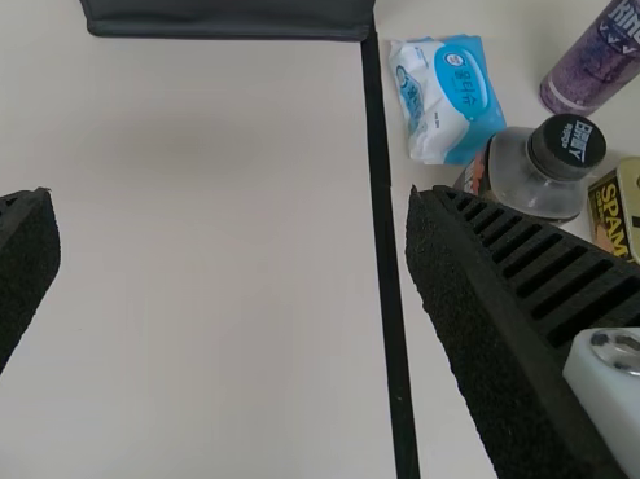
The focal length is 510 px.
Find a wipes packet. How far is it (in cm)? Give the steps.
Pixel: (448, 97)
Edge pixels: (401, 110), (492, 89)
Apparent size = √((492 - 401)² + (110 - 89)²) = 93 px
True size ≈ 8.4 cm
Distance from the camera = focal length × true size / apparent size = 510 × 8.4 / 93 = 46.1 cm
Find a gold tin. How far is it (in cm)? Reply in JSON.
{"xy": [638, 209], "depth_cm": 41.8}
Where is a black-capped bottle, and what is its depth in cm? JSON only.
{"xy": [535, 176], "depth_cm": 33.5}
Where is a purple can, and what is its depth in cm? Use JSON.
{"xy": [610, 47], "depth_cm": 41.6}
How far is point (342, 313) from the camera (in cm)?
42.1
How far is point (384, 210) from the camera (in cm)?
46.1
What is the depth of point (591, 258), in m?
0.080
